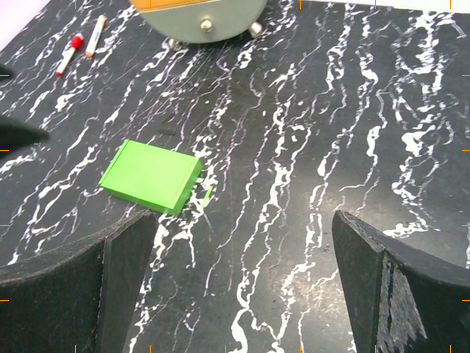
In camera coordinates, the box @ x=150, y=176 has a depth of 45 centimetres.
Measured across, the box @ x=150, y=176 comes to 9 centimetres.
